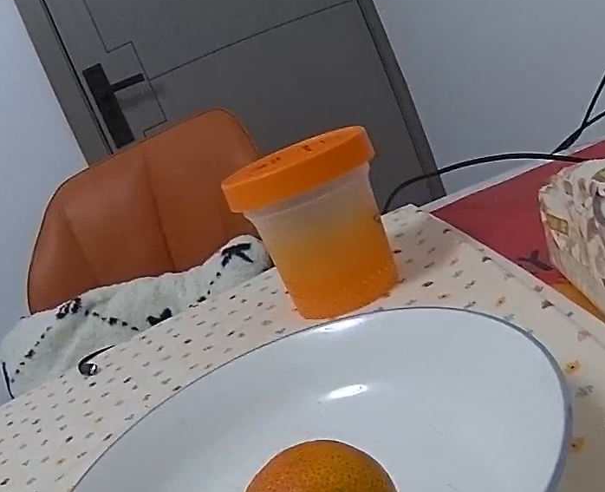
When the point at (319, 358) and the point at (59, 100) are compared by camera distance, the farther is the point at (59, 100).
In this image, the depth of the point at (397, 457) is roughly 23.8 cm.
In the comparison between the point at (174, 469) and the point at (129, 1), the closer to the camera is the point at (174, 469).
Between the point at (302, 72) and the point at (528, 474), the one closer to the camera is the point at (528, 474).
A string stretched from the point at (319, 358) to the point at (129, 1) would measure 154.2 cm.
